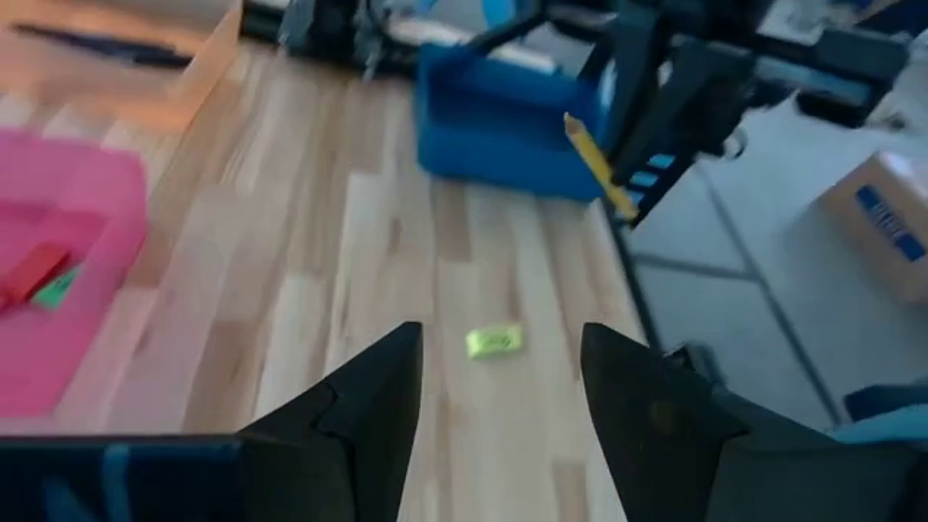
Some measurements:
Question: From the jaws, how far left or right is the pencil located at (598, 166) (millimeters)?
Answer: About 61 millimeters to the right.

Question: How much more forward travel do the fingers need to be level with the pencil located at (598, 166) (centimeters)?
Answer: 16.5 centimeters from the fingertips.

